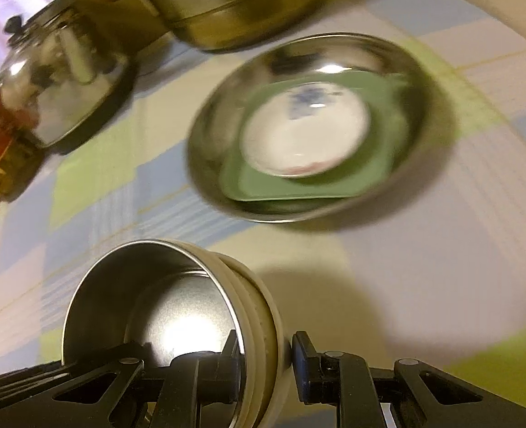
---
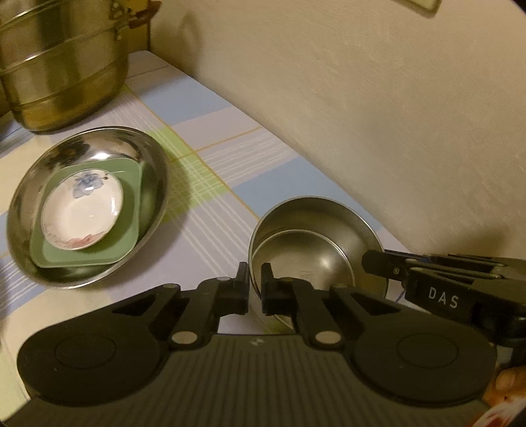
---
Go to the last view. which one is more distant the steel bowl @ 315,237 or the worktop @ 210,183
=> The worktop.
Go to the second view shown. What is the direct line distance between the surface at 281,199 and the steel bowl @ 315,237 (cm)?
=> Approximately 8.2cm.
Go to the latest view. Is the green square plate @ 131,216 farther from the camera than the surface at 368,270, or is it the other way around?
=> The green square plate @ 131,216.
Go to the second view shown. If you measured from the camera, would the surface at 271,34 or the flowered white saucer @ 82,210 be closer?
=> The flowered white saucer @ 82,210.
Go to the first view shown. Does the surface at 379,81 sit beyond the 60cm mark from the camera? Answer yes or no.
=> No.
